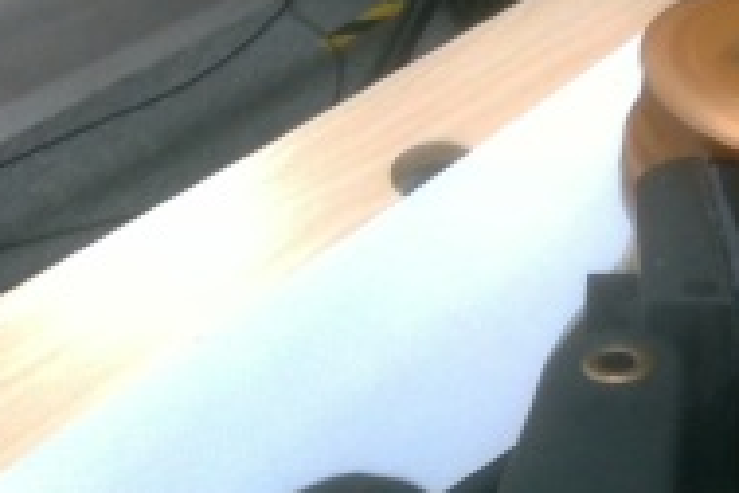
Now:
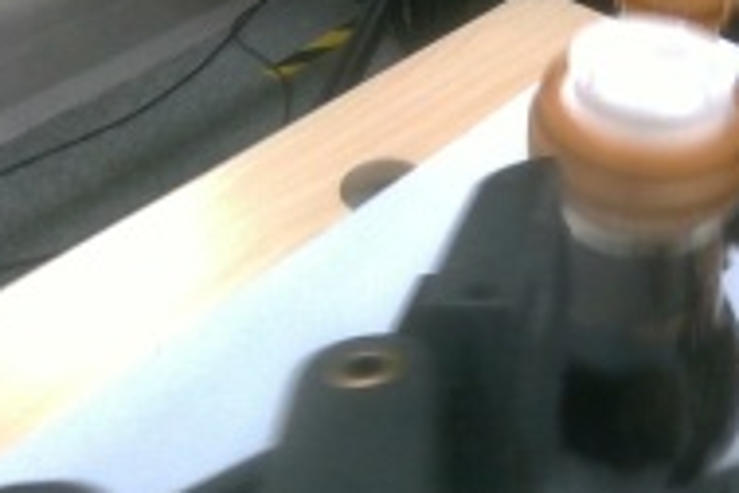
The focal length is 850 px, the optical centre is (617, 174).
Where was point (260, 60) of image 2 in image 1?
[313, 30]
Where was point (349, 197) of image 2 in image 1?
[400, 181]
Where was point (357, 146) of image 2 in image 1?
[412, 125]
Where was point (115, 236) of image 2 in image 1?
[165, 214]
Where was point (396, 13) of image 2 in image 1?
out of view
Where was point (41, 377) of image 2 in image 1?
[88, 360]
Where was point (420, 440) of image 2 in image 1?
on the gripper
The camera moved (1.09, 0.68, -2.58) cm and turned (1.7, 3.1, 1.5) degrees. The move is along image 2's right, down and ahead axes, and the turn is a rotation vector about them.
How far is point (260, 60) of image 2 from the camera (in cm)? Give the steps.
Match in image 1: (313, 30)
Lens distortion: small
Without the rotation = (313, 30) rotated by (-1.7, -3.1, -1.5) degrees = (258, 62)
Shift in x = 258 - 260 = -2 px, too small to triangulate
Estimated depth ≈ 171.0 cm
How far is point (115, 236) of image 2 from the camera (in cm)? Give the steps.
Match in image 1: (165, 214)
Lens distortion: small
Without the rotation = (165, 214) rotated by (-1.7, -3.1, -1.5) degrees = (105, 254)
Shift in y = 254 - 236 = 18 px
Pixels from centre = 254 - 174 = 80 px
Depth = (focal length × move down - pixels from centre × move ahead) / shift = (850 × 0.68 - 80 × (-2.58)) / 18 = (578 - (-206.4)) / 18 = 784.4 / 18 = 43.6 cm
